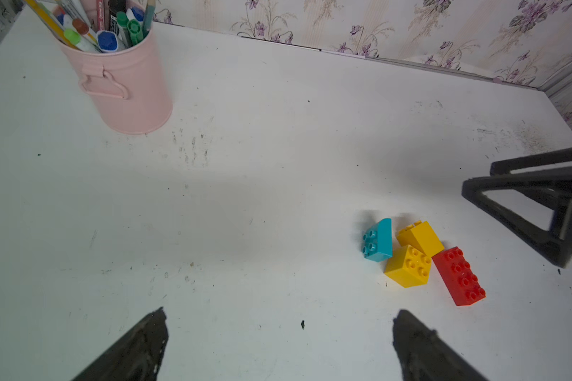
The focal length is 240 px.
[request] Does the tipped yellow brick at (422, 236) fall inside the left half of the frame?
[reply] no
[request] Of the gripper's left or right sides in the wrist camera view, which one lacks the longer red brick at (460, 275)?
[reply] left
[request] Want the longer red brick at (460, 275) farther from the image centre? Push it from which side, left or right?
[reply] left
